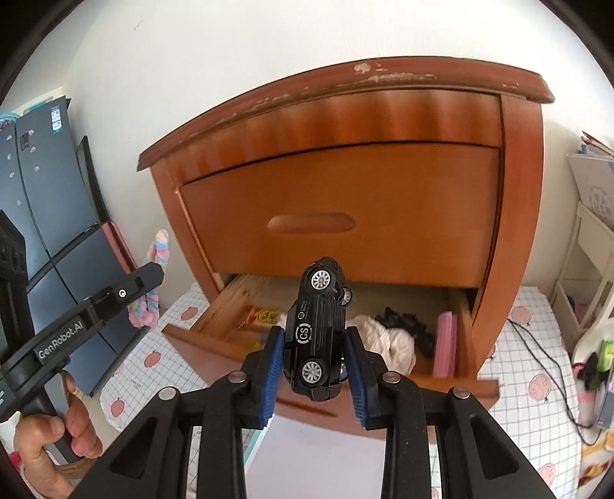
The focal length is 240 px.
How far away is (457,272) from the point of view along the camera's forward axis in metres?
0.221

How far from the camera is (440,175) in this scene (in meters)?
0.178

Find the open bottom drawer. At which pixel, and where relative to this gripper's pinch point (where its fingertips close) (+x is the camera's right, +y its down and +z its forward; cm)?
(215,342), offset (-10.4, 5.5, 11.3)

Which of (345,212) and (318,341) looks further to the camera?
(345,212)

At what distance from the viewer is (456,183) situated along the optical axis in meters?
0.175

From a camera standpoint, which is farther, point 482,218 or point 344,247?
point 344,247

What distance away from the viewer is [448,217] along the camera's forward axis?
195 mm

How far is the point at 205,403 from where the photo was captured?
60 millimetres

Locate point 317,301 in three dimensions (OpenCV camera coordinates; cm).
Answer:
(0.5, 2.0, 11.7)

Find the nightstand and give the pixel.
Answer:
(345, 115)

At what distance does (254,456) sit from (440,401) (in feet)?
1.398

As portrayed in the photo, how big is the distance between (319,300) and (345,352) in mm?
29

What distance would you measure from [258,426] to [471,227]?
23.3 centimetres

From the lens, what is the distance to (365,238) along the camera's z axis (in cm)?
24.5

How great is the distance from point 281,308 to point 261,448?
28.0cm

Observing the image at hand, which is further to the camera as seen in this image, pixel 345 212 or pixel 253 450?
pixel 253 450

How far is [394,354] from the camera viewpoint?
0.238 meters

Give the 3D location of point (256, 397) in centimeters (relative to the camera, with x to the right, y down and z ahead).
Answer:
(-1.7, 4.6, 6.9)

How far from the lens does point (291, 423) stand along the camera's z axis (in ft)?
1.236

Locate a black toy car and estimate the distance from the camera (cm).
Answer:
(317, 330), 10.9 cm
